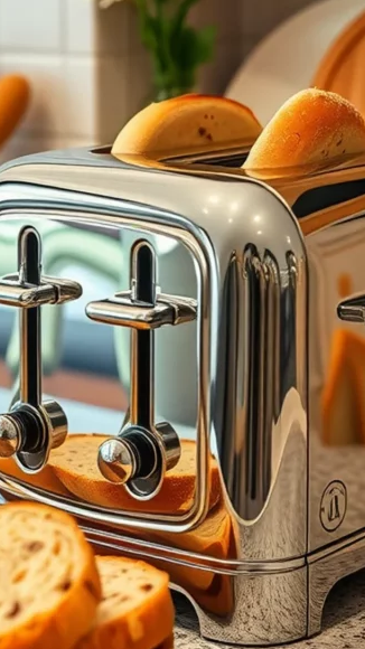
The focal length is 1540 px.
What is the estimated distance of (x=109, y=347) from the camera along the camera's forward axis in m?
0.97

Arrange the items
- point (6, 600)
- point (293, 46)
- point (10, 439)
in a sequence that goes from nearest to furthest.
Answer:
point (6, 600) → point (10, 439) → point (293, 46)

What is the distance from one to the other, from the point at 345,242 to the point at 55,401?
0.72ft

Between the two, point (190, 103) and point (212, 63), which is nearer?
point (190, 103)

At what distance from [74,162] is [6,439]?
0.60 ft

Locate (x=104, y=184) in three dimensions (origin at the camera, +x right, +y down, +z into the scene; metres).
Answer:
(-0.05, -0.09, 0.95)

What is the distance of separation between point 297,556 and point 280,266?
0.58 feet

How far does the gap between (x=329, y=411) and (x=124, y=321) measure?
0.14 metres

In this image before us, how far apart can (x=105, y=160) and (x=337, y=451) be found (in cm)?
23

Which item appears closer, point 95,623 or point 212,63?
point 95,623

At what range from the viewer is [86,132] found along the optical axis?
157cm

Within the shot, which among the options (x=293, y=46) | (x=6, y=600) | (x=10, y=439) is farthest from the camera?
(x=293, y=46)

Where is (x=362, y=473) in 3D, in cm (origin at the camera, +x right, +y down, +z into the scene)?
(11, 9, 97)

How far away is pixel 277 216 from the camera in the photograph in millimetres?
887

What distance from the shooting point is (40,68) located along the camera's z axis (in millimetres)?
1592

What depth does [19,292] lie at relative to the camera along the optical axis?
0.97 m

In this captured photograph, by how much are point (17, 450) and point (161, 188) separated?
21 centimetres

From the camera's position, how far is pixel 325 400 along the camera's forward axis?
3.05 ft

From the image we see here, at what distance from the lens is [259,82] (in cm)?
161

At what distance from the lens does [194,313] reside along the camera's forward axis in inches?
35.6

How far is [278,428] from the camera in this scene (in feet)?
2.96

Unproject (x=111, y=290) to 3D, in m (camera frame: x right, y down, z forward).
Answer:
(-0.04, -0.02, 0.96)
